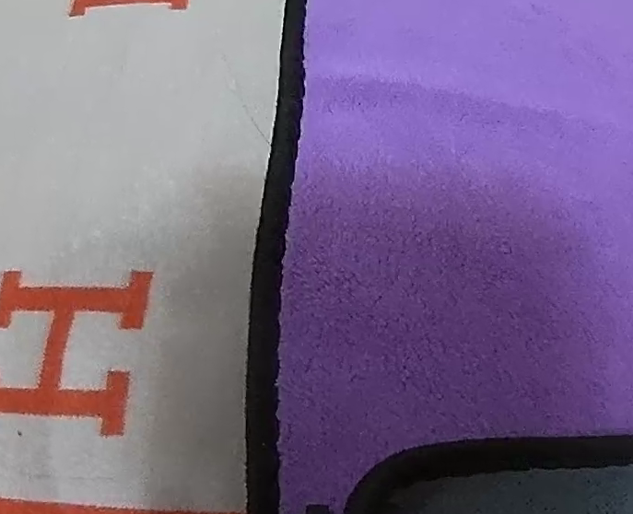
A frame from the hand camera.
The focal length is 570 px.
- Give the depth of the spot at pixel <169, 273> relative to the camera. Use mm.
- Somewhere near 150 millimeters.
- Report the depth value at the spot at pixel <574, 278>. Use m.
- I'd say 0.158 meters.
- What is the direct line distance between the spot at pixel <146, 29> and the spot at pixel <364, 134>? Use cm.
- Straight line: 9.0 centimeters.
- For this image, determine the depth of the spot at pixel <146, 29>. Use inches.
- The depth is 7.4 inches.
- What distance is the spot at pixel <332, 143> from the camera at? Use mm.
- It's roughly 168 millimeters from the lens.
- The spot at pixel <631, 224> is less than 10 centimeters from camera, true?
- No
